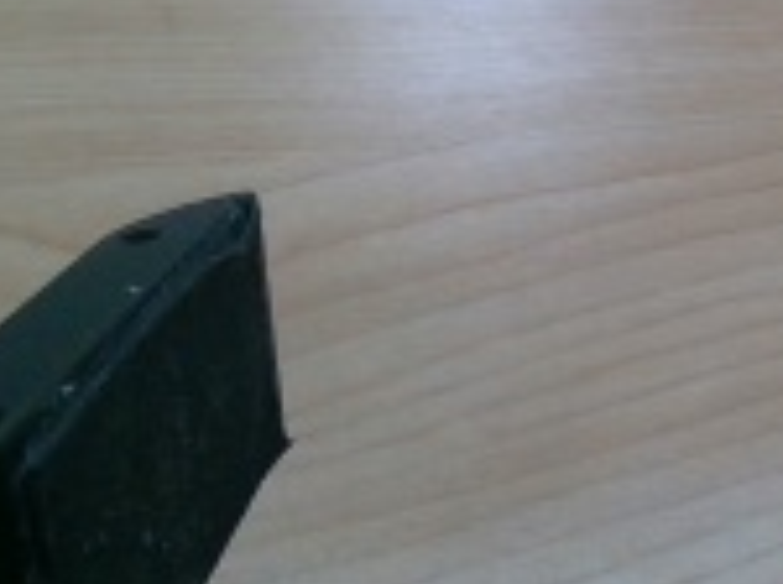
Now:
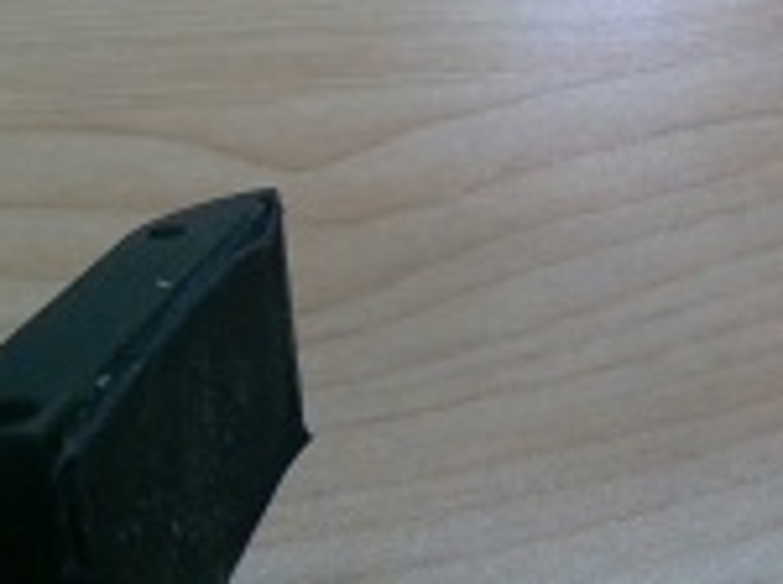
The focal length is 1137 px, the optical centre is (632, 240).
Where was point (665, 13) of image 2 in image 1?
[460, 91]
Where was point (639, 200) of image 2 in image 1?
[424, 278]
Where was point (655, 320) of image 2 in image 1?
[432, 396]
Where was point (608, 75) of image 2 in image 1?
[400, 153]
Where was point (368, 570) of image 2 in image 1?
out of view
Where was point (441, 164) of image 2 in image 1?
hidden
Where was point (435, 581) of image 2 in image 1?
out of view
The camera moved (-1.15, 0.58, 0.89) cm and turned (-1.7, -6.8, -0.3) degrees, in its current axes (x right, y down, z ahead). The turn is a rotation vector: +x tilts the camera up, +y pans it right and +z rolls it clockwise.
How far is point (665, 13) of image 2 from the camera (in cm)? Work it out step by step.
Match in image 1: (460, 91)
Lens distortion: small
With the camera's turn undone = (460, 91) rotated by (1.7, 6.8, 0.3) degrees = (597, 58)
Shift in x = 597 - 665 = -68 px
Pixels from centre = 597 - 632 = -35 px
Depth = (focal length · move right - pixels from centre · move ahead) / shift = (1137 · (-1.15) - (-35) · 0.89) / (-68) = (-1307.55 - (-31.15)) / (-68) = -1276.4 / (-68) = 18.8 cm
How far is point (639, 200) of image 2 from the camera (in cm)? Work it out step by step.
Match in image 1: (424, 278)
Lens distortion: small
With the camera's turn undone = (424, 278) rotated by (1.7, 6.8, 0.3) degrees = (561, 243)
Shift in x = 561 - 639 = -78 px
Pixels from centre = 561 - 632 = -71 px
Depth = (focal length · move right - pixels from centre · move ahead) / shift = (1137 · (-1.15) - (-71) · 0.89) / (-78) = (-1307.55 - (-63.19)) / (-78) = -1244.36 / (-78) = 16.0 cm
